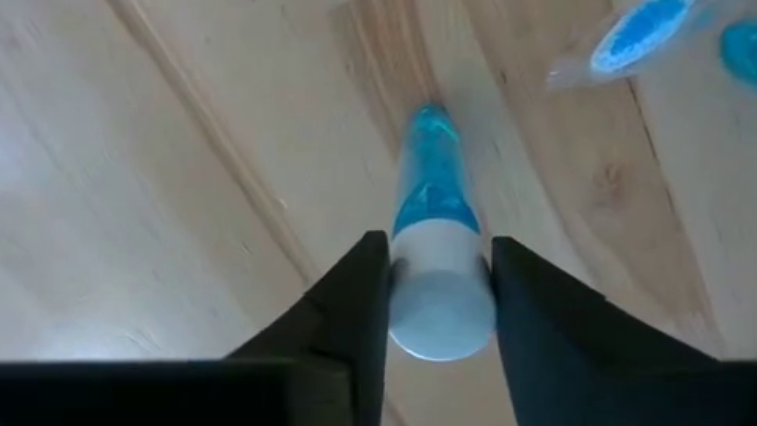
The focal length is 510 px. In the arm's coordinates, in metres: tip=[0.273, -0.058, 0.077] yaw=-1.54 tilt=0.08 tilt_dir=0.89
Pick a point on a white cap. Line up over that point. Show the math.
White cap: pixel (438, 295)
Going straight down, the gripper lands at: (439, 257)
Offset right in the image: about -0.001 m
Offset up in the image: about 0.001 m
Image right, in the arm's axes = (cos(yaw), sin(yaw)) = (cos(-1.54), sin(-1.54)) = (0.031, -1.000)
Image up, in the arm's axes = (-sin(yaw), cos(yaw)) = (1.000, 0.031)
Move = offset right * image right + offset up * image up = -0.001 * (0.031, -1.000) + 0.001 * (1.000, 0.031) = (0.001, 0.001) m
New position = tip + move = (0.273, -0.058) + (0.001, 0.001) = (0.274, -0.057) m
Length of the move = sqrt(0.001^2 + 0.001^2) = 0.001 m
Lined up before moving (within 0.02 m)? 0.001 < 0.02, so yes
